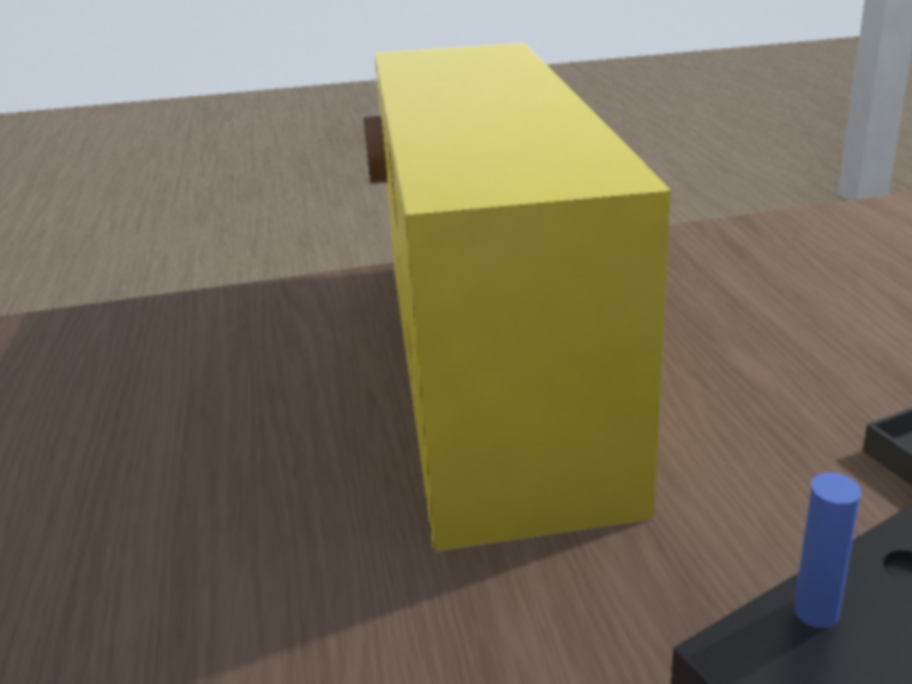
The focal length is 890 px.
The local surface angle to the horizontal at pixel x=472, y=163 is 0 degrees.
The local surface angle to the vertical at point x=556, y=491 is 0 degrees.
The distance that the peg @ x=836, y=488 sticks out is 1.5 in.
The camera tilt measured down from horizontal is 30 degrees.
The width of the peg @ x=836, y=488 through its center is 0.4 in.
